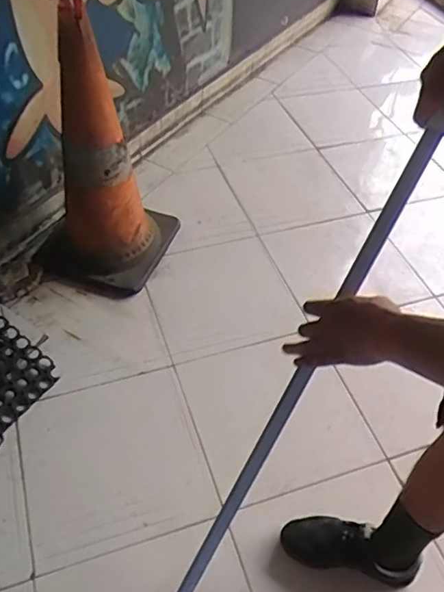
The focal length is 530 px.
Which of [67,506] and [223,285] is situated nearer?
[67,506]

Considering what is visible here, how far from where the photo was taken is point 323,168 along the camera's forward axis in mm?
2101

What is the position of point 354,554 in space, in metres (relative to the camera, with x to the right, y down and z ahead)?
(0.262, 0.512, 1.061)

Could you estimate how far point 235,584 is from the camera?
108.6 cm

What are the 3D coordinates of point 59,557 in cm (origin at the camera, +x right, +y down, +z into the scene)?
(-34.0, 54.6, 110.4)

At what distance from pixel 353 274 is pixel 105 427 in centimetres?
85.3

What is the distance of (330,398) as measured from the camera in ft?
4.445

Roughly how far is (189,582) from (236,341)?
30.89 inches

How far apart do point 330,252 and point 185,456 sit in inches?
34.35

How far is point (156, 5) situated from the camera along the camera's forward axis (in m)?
1.805

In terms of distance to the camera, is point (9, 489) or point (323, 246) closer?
point (9, 489)

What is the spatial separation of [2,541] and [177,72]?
5.686 feet

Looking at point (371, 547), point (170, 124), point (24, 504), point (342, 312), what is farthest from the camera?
point (170, 124)

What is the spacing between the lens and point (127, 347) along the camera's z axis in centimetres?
148.4

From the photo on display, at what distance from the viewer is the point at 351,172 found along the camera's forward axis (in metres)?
2.126

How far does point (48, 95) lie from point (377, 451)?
1309mm

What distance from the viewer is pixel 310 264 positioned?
1.769 m

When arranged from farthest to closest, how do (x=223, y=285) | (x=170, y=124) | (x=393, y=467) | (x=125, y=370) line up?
(x=170, y=124) > (x=223, y=285) > (x=125, y=370) > (x=393, y=467)

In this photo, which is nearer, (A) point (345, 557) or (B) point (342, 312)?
(B) point (342, 312)

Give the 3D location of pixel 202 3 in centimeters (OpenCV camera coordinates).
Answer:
(-7.4, -109.0, 200.5)

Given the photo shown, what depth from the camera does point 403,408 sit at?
4.462 ft

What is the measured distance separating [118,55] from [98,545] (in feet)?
4.555

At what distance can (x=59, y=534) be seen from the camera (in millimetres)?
1132
